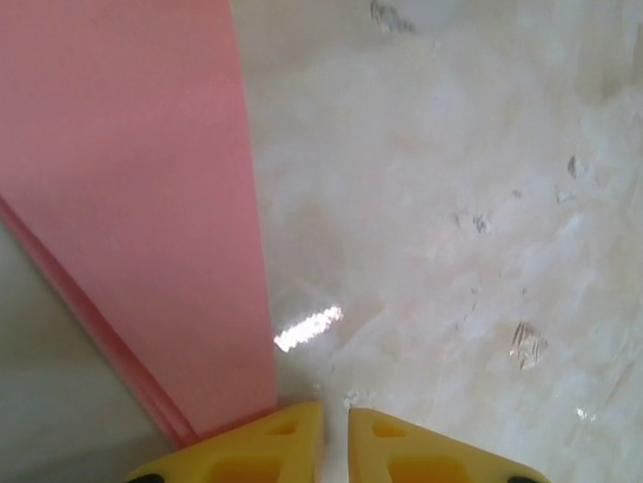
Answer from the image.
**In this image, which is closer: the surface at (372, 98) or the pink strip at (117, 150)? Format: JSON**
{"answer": "pink strip at (117, 150)"}

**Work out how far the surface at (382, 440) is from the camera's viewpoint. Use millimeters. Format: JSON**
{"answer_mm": 73}

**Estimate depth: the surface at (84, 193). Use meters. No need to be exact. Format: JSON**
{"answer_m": 0.07}

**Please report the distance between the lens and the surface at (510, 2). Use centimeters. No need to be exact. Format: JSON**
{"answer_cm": 12}

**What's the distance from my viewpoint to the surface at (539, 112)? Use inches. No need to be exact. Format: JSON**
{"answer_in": 5}

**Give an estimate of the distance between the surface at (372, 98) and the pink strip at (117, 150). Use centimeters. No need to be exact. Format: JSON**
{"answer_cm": 5}

